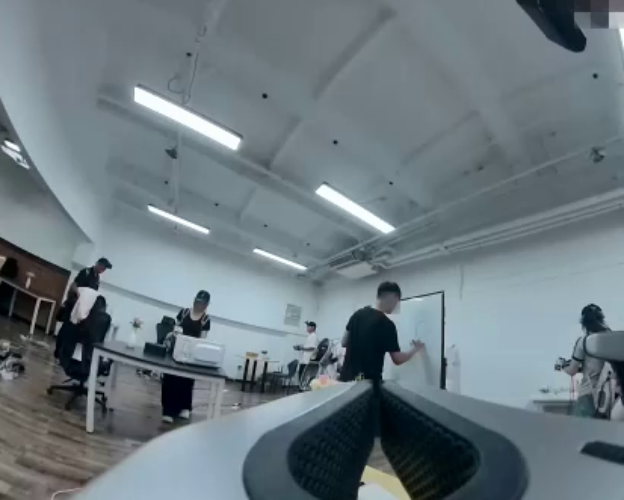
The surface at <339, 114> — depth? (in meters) 2.78
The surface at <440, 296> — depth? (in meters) 1.75
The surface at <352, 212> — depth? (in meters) 3.03
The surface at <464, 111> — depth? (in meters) 2.19
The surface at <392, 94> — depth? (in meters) 2.37
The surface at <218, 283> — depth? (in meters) 5.92
